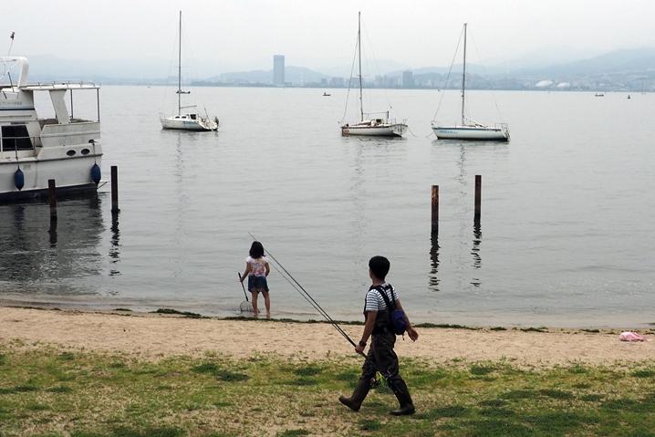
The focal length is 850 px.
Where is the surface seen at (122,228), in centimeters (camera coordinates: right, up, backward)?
(-855, -42, -3538)

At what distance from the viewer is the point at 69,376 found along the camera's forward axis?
11727 millimetres

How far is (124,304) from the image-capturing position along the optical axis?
71.6 feet

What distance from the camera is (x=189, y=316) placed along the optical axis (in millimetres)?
18766

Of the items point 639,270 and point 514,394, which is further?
point 639,270

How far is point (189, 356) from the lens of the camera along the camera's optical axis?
13297 millimetres

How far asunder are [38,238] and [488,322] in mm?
18828

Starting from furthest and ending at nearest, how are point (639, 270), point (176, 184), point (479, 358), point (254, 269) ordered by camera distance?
1. point (176, 184)
2. point (639, 270)
3. point (254, 269)
4. point (479, 358)

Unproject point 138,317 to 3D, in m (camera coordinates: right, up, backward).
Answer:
(-3.97, -2.08, -17.77)

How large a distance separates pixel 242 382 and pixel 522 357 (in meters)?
4.76

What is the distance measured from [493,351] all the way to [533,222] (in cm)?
2455

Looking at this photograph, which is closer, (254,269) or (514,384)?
(514,384)

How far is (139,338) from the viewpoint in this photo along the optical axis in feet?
48.4

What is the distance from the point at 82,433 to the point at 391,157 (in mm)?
64452

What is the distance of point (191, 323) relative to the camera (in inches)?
675

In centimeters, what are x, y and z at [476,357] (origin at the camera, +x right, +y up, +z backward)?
(239, -222, -1358)

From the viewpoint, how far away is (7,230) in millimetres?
33219

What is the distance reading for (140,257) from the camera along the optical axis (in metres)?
29.1

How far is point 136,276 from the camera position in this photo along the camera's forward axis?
25.7m

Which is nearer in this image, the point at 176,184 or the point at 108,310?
the point at 108,310

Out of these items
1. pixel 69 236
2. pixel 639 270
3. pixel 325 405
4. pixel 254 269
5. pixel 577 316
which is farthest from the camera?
pixel 69 236

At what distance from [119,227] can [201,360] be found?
77.4ft

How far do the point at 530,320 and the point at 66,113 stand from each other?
999 inches
